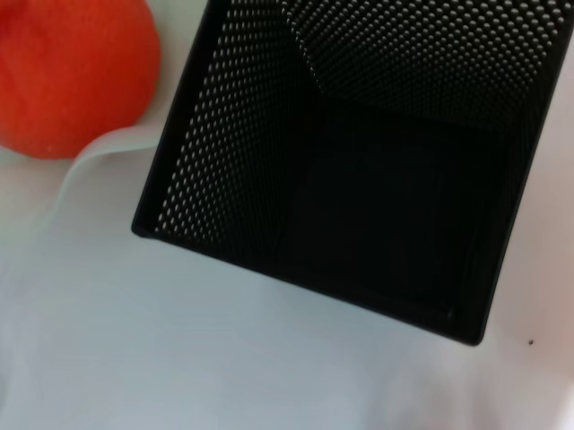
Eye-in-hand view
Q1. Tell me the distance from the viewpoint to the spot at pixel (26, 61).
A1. It's 0.194m away.

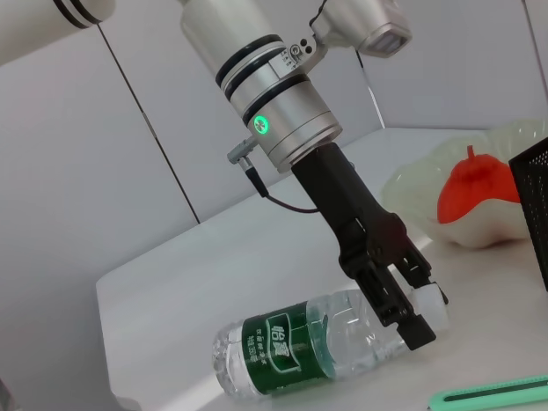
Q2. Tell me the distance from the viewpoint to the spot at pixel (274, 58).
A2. It's 0.357m away.

